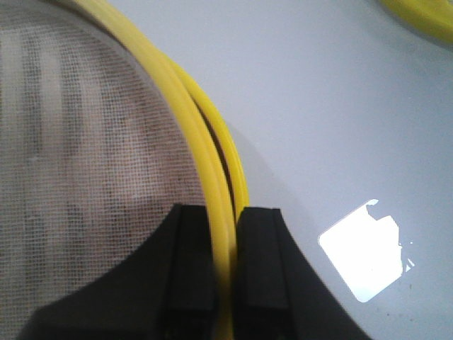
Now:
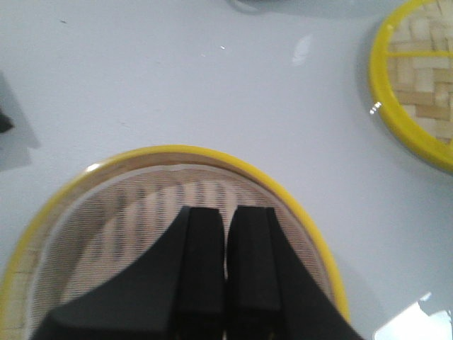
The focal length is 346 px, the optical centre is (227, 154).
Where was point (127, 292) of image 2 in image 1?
on the gripper
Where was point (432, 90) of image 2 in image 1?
out of view
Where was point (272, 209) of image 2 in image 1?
on the gripper
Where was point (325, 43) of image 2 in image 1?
out of view
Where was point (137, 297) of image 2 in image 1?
on the gripper
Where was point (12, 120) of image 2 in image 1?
out of view
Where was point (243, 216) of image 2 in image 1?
on the gripper
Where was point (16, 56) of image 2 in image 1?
out of view
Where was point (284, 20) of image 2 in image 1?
out of view
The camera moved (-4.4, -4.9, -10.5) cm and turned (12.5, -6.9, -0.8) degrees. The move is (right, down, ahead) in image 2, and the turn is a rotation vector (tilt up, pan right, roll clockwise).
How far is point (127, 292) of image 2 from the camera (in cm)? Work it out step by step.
In image 1: it moves with the camera, so can't triangulate
Estimated depth ≈ 7.1 cm
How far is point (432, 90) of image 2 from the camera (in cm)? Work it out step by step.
In image 1: out of view, so can't triangulate
Estimated depth ≈ 35.3 cm
